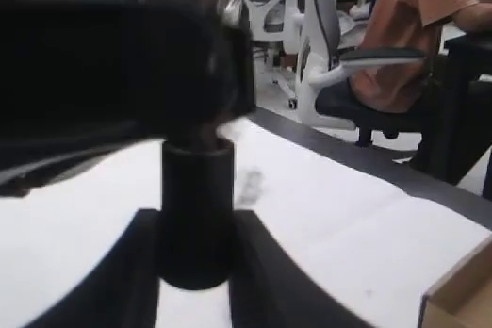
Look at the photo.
how wide the sleeve is? [centimeters] roughly 1.8 centimeters
Camera-to-sleeve range? [centimeters] It's about 10.6 centimeters away.
The sleeve: how long? [centimeters] Probably 3.3 centimeters.
